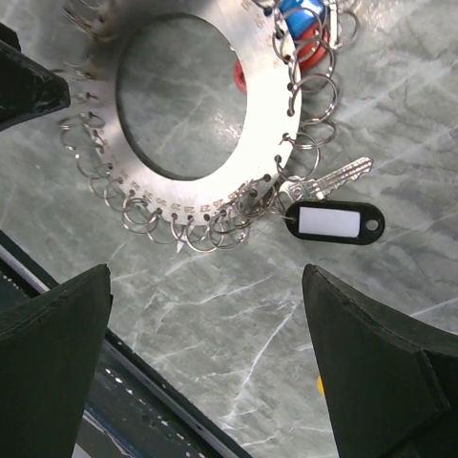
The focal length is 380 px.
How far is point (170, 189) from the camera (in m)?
0.229
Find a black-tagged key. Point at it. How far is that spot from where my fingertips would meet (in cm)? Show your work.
Where the fingertips would meet: at (205, 273), depth ≈ 14.9 cm
Black-tagged key: at (350, 223), depth ≈ 19.0 cm
Ahead = object depth - fingertip depth = 19.0 - 14.9 = 4.1 cm
Right of the fingertips ≈ 7.2 cm
Down from the fingertips ≈ -2.0 cm
Straight-line distance = √(ahead² + right² + down²) = √(4.1² + 7.2² + (-2.0)²) = 8.5 cm
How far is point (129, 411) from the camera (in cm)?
31.9
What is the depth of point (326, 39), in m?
0.169
